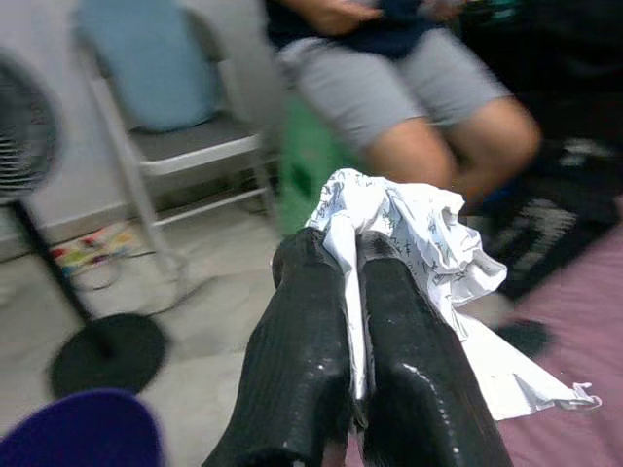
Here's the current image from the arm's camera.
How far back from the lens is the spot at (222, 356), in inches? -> 40.1 in
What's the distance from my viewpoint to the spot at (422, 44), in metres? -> 0.826 m
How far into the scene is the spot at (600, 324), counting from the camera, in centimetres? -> 53.5 cm
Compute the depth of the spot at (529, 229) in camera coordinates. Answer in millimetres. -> 1024 mm
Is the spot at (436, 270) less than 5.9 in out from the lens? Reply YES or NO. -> YES
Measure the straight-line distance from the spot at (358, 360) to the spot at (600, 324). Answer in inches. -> 24.2 in
